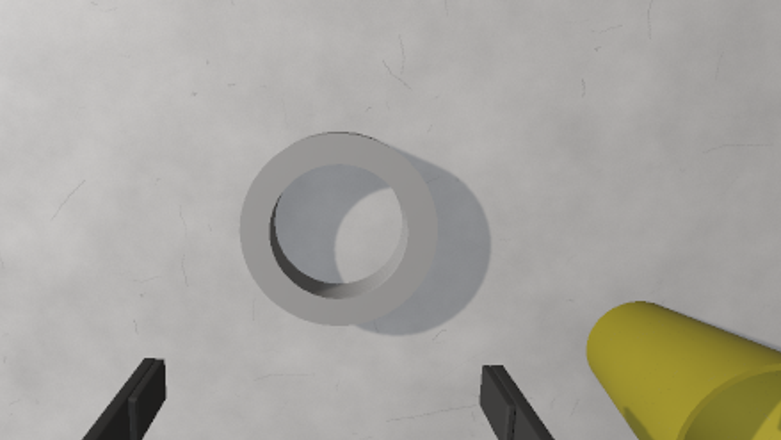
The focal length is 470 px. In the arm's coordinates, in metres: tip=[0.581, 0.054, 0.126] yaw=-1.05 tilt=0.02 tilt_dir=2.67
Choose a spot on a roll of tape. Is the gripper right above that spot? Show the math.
Roll of tape: pixel (351, 294)
Spot straight below the gripper: (331, 223)
Error right in the image: about 0.013 m
Error up in the image: about -0.036 m
Image right, in the arm's axes = (cos(yaw), sin(yaw)) = (cos(-1.05), sin(-1.05)) = (0.498, -0.867)
Image up, in the arm's axes = (-sin(yaw), cos(yaw)) = (0.867, 0.498)
Move = error right * image right + error up * image up = 0.013 * (0.498, -0.867) + (-0.036) * (0.867, 0.498) = (-0.025, -0.029) m
New position = tip + move = (0.581, 0.054) + (-0.025, -0.029) = (0.556, 0.025) m
Length of the move = sqrt((-0.025)^2 + (-0.029)^2) = 0.038 m
Lined up (within 0.02 m)? 0.038 >= 0.02, so no
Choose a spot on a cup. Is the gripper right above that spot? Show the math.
Cup: pixel (726, 437)
Spot straight below the gripper: (331, 223)
Error right in the image: about 0.213 m
Error up in the image: about -0.099 m
Image right, in the arm's axes = (cos(yaw), sin(yaw)) = (cos(-1.05), sin(-1.05)) = (0.498, -0.867)
Image up, in the arm's axes = (-sin(yaw), cos(yaw)) = (0.867, 0.498)
Move = error right * image right + error up * image up = 0.213 * (0.498, -0.867) + (-0.099) * (0.867, 0.498) = (0.020, -0.234) m
New position = tip + move = (0.581, 0.054) + (0.020, -0.234) = (0.601, -0.180) m
Length of the move = sqrt(0.020^2 + (-0.234)^2) = 0.235 m
Lined up (within 0.02 m)? 0.235 >= 0.02, so no
